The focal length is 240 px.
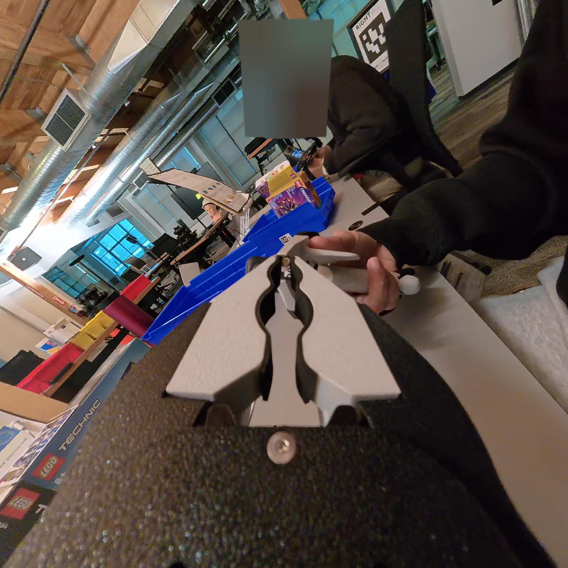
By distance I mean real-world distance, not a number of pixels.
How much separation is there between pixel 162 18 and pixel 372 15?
2.662m

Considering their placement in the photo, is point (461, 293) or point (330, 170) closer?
point (461, 293)

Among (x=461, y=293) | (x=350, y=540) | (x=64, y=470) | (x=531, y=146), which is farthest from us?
(x=461, y=293)

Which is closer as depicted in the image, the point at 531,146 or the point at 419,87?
the point at 531,146

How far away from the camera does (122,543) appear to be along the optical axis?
3.8 cm

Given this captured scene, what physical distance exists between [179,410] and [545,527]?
20.1 centimetres

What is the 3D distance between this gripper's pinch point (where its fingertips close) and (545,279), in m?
0.317

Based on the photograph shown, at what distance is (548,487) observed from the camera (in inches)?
5.26

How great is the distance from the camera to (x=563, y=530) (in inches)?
4.78

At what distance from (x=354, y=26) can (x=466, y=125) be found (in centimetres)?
178.3

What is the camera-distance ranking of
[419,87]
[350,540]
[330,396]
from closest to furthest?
[350,540] < [330,396] < [419,87]

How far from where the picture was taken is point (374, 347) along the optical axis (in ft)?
0.255

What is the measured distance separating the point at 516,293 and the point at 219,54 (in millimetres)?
6200

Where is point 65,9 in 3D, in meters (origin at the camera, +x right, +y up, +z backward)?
(-2.458, 3.086, -2.678)

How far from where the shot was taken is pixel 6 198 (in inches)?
166.82

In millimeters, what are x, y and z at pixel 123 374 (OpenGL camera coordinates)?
(-241, -135, -356)

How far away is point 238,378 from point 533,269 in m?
1.361

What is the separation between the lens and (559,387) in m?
0.203

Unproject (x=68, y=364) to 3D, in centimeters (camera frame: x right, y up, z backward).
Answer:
(-131.6, -49.0, -145.4)

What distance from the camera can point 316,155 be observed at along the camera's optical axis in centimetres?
103.5

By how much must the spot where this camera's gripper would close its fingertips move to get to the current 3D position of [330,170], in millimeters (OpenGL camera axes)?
(183, 430, -780)

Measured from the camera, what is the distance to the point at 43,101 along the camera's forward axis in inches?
136.63

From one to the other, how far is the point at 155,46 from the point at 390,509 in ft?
13.969

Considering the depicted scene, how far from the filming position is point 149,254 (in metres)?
4.690

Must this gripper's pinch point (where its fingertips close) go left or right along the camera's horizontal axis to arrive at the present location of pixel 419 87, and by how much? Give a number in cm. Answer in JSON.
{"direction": "right", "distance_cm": 43.9}

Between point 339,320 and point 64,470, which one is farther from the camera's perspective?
point 64,470

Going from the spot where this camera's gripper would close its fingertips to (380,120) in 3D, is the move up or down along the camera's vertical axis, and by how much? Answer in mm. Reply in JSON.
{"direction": "up", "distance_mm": 532}
